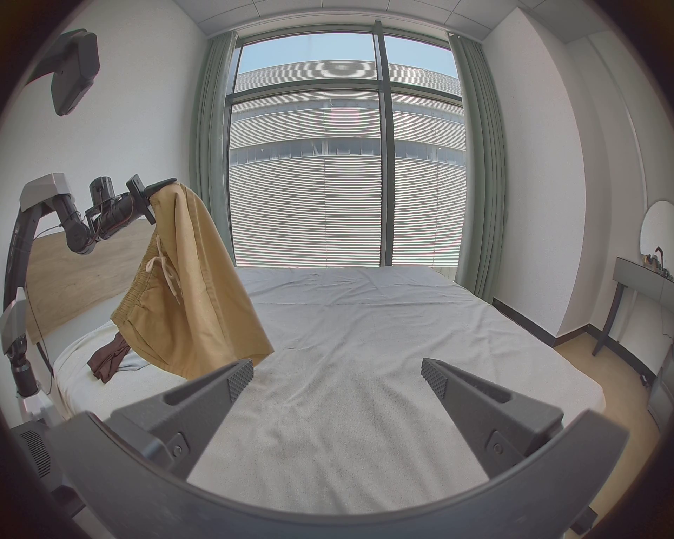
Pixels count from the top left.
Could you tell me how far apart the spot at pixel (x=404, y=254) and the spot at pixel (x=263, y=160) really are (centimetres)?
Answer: ~147 centimetres
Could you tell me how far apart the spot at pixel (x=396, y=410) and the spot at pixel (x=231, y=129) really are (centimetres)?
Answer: ~220 centimetres
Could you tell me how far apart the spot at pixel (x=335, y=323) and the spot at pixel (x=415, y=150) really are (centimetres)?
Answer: ~150 centimetres
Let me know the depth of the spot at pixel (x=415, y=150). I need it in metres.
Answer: ~1.28 metres
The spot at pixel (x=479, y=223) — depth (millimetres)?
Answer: ~1255 millimetres
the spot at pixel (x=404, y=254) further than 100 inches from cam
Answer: no
